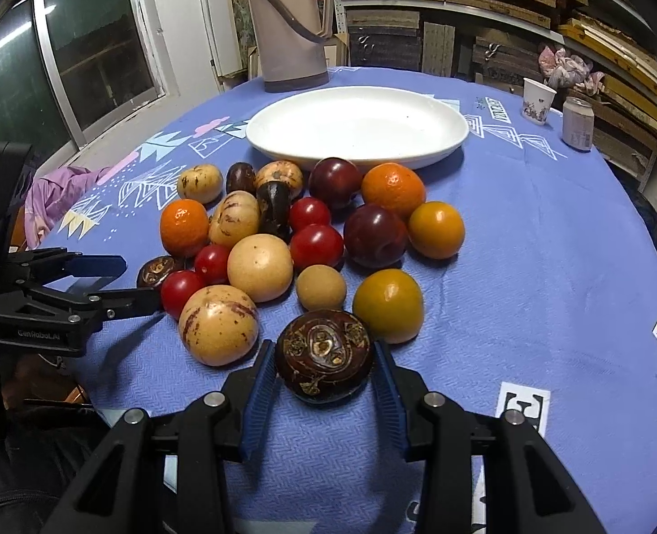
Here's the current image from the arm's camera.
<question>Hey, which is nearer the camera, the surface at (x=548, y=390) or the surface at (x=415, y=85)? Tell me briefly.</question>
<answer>I'd say the surface at (x=548, y=390).</answer>
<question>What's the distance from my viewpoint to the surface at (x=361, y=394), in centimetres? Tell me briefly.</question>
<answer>Estimated at 12.4 cm.</answer>
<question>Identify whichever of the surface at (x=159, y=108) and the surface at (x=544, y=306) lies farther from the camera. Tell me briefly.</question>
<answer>Looks like the surface at (x=159, y=108).</answer>
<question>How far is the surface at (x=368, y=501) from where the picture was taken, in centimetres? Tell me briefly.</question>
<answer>I'd estimate 8.6 cm.</answer>
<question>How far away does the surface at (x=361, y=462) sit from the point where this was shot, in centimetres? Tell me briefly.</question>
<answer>10.0 cm, roughly.</answer>
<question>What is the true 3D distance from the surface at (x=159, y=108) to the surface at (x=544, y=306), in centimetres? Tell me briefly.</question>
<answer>approx 165.2 cm</answer>
